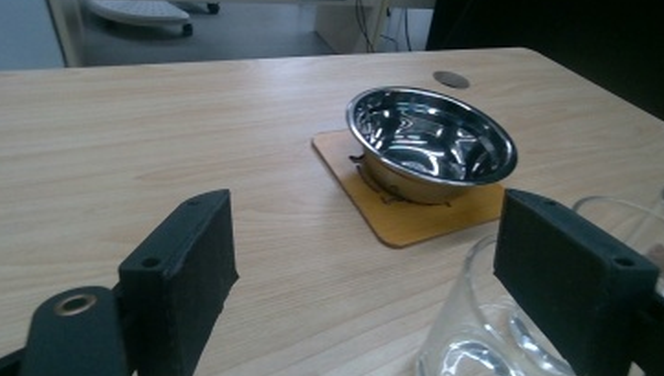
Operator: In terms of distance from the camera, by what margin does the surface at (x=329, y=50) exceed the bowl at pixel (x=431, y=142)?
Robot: ~163.3 centimetres.
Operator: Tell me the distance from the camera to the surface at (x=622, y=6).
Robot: ~120.1 centimetres.
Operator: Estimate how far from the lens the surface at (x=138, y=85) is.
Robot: ~38.1 centimetres.
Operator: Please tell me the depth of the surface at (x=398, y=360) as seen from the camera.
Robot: ~21.6 centimetres.
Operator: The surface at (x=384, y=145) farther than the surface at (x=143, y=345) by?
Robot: ~27.8 centimetres.
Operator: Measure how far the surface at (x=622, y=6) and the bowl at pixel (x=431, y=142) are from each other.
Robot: ~125.4 centimetres.
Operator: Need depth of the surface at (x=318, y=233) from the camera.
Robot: ~27.7 centimetres.
